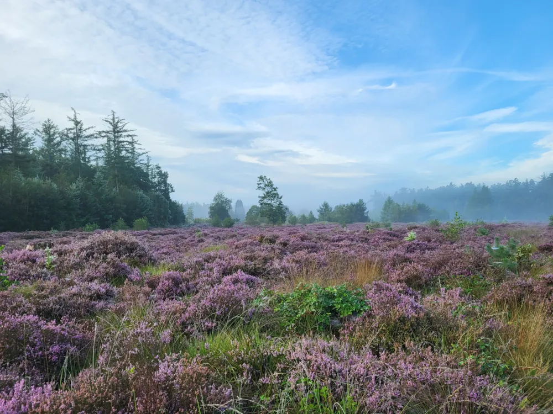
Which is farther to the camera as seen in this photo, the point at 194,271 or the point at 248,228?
the point at 248,228

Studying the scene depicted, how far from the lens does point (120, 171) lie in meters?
48.9

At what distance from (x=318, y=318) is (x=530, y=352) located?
2.07m

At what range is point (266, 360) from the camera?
261 centimetres

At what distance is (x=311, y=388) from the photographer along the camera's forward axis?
7.23 ft

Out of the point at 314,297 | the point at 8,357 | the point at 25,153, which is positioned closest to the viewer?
the point at 8,357

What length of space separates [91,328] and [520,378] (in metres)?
4.31

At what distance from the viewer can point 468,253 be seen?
6871 millimetres

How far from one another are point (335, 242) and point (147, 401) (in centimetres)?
1114

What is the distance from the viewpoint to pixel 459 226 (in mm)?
14547

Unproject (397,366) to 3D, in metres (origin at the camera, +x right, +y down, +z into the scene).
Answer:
(0.97, 1.27, 2.28)

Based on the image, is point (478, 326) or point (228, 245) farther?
point (228, 245)

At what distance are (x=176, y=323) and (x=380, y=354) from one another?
239cm

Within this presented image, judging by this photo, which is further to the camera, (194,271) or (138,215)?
(138,215)

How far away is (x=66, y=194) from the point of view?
29.1 meters

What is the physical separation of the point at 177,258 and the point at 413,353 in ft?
25.3

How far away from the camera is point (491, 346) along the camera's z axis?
2.78 meters

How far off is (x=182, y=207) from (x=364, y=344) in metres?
64.4

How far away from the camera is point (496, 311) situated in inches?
148

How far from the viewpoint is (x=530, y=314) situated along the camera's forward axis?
3596 millimetres

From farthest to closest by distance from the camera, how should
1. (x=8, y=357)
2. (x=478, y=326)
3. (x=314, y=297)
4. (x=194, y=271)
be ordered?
(x=194, y=271) → (x=314, y=297) → (x=478, y=326) → (x=8, y=357)

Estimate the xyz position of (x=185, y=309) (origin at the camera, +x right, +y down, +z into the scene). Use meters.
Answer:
(-1.27, 1.43, 3.97)

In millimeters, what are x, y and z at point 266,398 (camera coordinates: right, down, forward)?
(-75, 1405, 2086)
